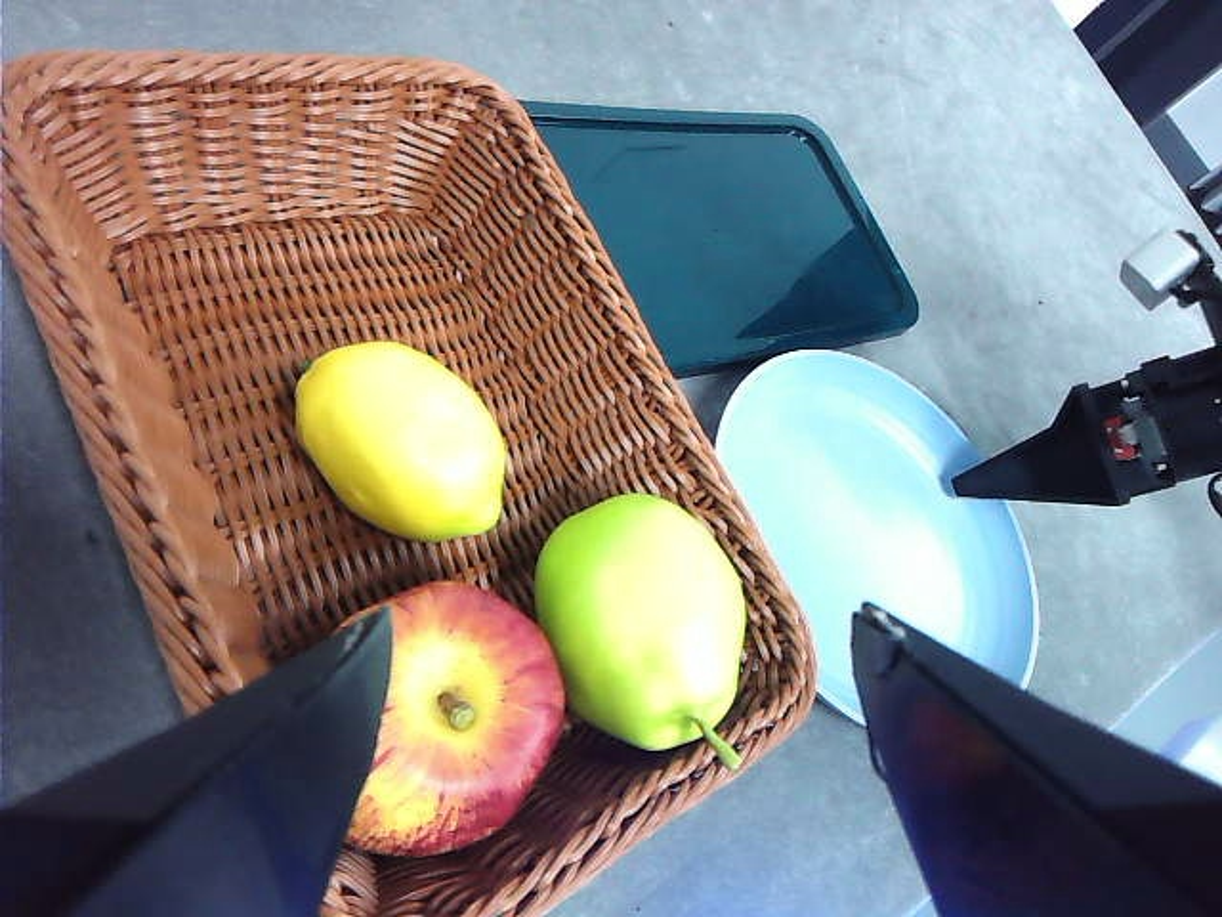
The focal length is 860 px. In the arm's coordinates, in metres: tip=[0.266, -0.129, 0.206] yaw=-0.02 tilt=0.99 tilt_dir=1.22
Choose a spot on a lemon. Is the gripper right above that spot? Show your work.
Lemon: at (403, 440)
Going straight down, the gripper lands at: (355, 848)
Gap right in the image ≈ -0.015 m (measured parallel to the ground, though from here the point appears right of the landing spot)
Gap up in the image ≈ 0.110 m
Image right, in the arm's axes = (cos(yaw), sin(yaw)) = (cos(-0.02), sin(-0.02)) = (1.000, -0.020)
Image up, in the arm's axes = (-sin(yaw), cos(yaw)) = (0.020, 1.000)
Move = gap right × image right + gap up × image up = -0.015 × (1.000, -0.020) + 0.110 × (0.020, 1.000) = (-0.013, 0.110) m
New position = tip + move = (0.266, -0.129) + (-0.013, 0.110) = (0.253, -0.019) m
Distance to move = √((-0.013)² + 0.110²) = 0.111 m
Lined up (within 0.02 m)? 0.111 ≥ 0.02, so no
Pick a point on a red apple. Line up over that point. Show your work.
Red apple: at (461, 709)
Going straight down, the gripper lands at: (355, 848)
Gap right in the image ≈ 0.009 m
Gap up in the image ≈ 0.027 m
Image right, in the arm's axes = (cos(yaw), sin(yaw)) = (cos(-0.02), sin(-0.02)) = (1.000, -0.020)
Image up, in the arm's axes = (-sin(yaw), cos(yaw)) = (0.020, 1.000)
Move = gap right × image right + gap up × image up = 0.009 × (1.000, -0.020) + 0.027 × (0.020, 1.000) = (0.010, 0.027) m
New position = tip + move = (0.266, -0.129) + (0.010, 0.027) = (0.276, -0.102) m
Distance to move = √(0.010² + 0.027²) = 0.029 m
Lined up before the move (within 0.02 m)? 0.029 ≥ 0.02, so no
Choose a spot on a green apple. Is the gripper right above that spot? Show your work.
Green apple: at (640, 612)
Going straight down, the gripper lands at: (355, 848)
Gap right in the image ≈ 0.059 m
Gap up in the image ≈ 0.059 m
Image right, in the arm's axes = (cos(yaw), sin(yaw)) = (cos(-0.02), sin(-0.02)) = (1.000, -0.020)
Image up, in the arm's axes = (-sin(yaw), cos(yaw)) = (0.020, 1.000)
Move = gap right × image right + gap up × image up = 0.059 × (1.000, -0.020) + 0.059 × (0.020, 1.000) = (0.060, 0.058) m
New position = tip + move = (0.266, -0.129) + (0.060, 0.058) = (0.326, -0.071) m
Distance to move = √(0.060² + 0.058²) = 0.083 m
Lined up (within 0.02 m)? 0.083 ≥ 0.02, so no
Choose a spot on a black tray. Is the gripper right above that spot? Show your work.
Black tray: at (726, 230)
Going straight down, the gripper lands at: (355, 848)
Gap right in the image ≈ 0.151 m
Gap up in the image ≈ 0.327 m
Image right, in the arm's axes = (cos(yaw), sin(yaw)) = (cos(-0.02), sin(-0.02)) = (1.000, -0.020)
Image up, in the arm's axes = (-sin(yaw), cos(yaw)) = (0.020, 1.000)
Move = gap right × image right + gap up × image up = 0.151 × (1.000, -0.020) + 0.327 × (0.020, 1.000) = (0.158, 0.324) m
New position = tip + move = (0.266, -0.129) + (0.158, 0.324) = (0.424, 0.195) m
Distance to move = √(0.158² + 0.324²) = 0.360 m
Lined up (within 0.02 m)? 0.360 ≥ 0.02, so no
